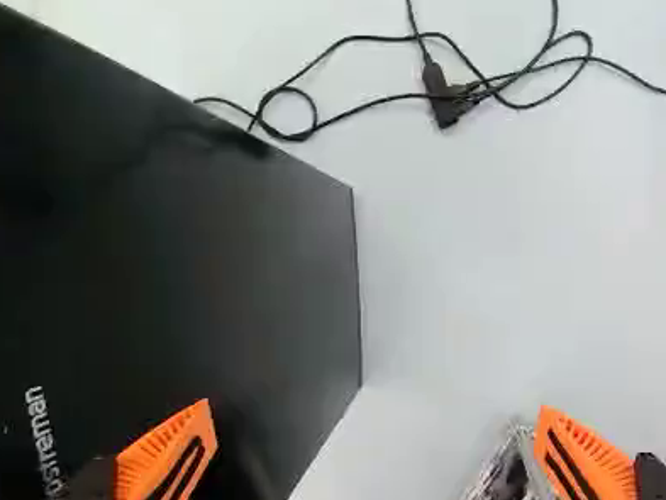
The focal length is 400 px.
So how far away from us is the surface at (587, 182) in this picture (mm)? Its depth is about 811 millimeters.
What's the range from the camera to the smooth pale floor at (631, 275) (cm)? 78.2 centimeters, roughly.
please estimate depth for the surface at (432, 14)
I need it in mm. The surface at (432, 14) sits about 900 millimeters away.
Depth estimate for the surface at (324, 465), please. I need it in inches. I'd estimate 37.7 inches.
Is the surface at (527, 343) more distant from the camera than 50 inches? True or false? False
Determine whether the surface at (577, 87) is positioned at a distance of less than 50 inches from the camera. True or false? True
